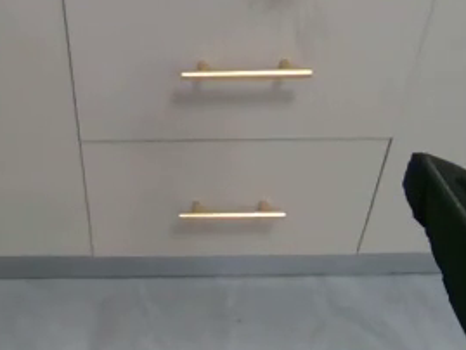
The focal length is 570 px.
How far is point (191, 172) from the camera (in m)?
0.76
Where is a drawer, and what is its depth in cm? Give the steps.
Location: (309, 175)
Endpoints: (89, 199), (372, 196)
Size in pixels = sqrt((372 - 89)**2 + (199 - 196)**2) = 283 px
Real size ~ 39.6 cm
Depth = focal length * real size / size in pixels = 570 * 39.6 / 283 = 79.8 cm
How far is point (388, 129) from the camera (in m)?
0.73
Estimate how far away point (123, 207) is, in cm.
79.7
